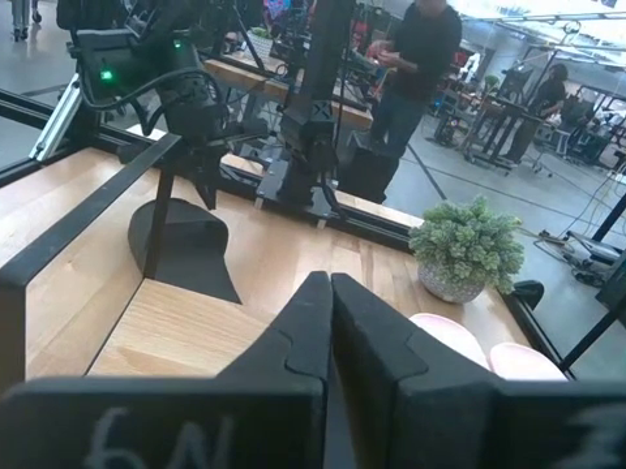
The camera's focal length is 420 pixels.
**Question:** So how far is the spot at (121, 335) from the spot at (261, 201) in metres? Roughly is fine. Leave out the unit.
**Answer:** 0.40

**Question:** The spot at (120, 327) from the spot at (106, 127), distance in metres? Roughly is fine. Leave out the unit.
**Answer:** 0.51

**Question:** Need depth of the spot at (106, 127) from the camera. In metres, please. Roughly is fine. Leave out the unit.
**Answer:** 0.69

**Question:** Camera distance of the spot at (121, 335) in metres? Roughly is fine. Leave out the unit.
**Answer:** 0.30

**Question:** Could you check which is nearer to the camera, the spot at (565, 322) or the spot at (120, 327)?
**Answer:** spot at (120, 327)

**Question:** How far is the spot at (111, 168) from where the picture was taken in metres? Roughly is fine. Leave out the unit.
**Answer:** 0.64

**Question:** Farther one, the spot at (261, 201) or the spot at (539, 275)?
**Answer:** spot at (539, 275)

